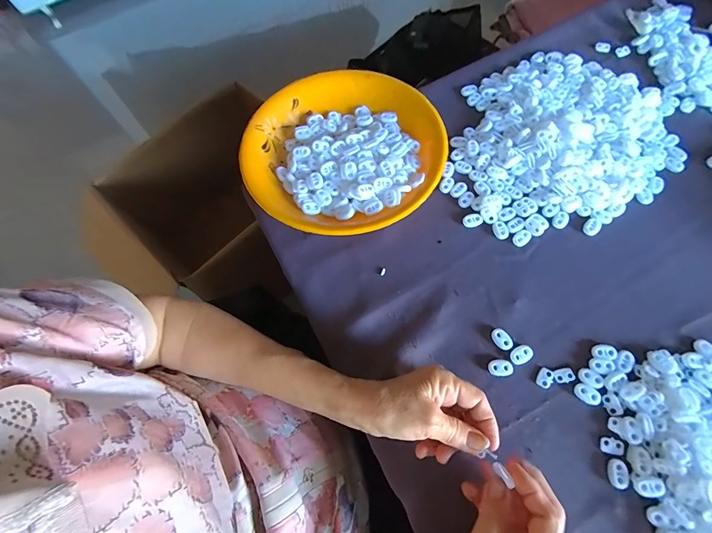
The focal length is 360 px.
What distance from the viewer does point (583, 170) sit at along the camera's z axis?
41.9 centimetres

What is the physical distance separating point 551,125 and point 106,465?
20.95 inches

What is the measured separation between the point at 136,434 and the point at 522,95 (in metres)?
0.553

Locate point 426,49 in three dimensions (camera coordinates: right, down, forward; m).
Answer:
(0.155, -0.475, 0.778)

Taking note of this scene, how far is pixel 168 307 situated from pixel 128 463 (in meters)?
0.164

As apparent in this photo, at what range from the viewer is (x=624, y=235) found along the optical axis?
40.2 centimetres

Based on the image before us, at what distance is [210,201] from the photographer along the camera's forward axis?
1101 millimetres

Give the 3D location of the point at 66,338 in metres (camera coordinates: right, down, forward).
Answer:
(-0.189, 0.047, 0.232)

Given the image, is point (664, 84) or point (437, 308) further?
point (664, 84)

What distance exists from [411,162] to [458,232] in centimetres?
10.1

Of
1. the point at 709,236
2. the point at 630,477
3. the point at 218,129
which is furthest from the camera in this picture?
the point at 218,129

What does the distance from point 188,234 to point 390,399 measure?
1.085 metres

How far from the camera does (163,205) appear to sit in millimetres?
1071

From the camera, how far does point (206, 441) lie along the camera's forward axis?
0.861 ft

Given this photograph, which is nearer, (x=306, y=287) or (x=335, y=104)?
(x=306, y=287)

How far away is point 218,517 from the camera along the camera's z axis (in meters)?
0.224

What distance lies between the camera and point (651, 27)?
0.523m

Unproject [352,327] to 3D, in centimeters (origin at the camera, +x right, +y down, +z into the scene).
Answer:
(-0.4, 6.4, 37.4)

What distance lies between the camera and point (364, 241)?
41.7 centimetres

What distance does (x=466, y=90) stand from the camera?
0.500 m

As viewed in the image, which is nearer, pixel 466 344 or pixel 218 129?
pixel 466 344

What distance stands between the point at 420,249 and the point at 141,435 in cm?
30.8

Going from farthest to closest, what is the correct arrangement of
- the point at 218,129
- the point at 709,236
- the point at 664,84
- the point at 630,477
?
the point at 218,129 > the point at 664,84 > the point at 709,236 > the point at 630,477
